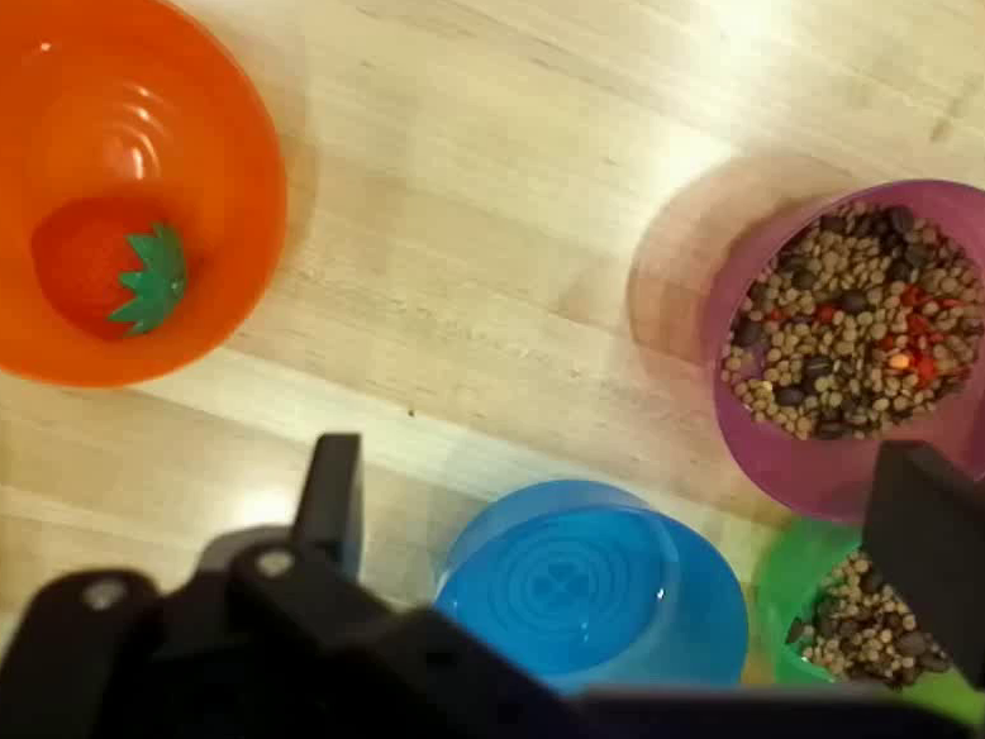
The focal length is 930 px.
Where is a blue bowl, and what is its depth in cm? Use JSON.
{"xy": [562, 586], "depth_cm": 37.2}
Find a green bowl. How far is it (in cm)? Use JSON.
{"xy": [796, 586], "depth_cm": 34.6}
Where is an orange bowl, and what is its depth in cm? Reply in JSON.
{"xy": [66, 180], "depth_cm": 30.6}
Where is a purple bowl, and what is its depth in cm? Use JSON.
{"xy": [883, 330], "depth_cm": 33.3}
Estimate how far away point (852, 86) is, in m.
0.320
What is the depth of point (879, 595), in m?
0.377
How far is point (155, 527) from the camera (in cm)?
35.5
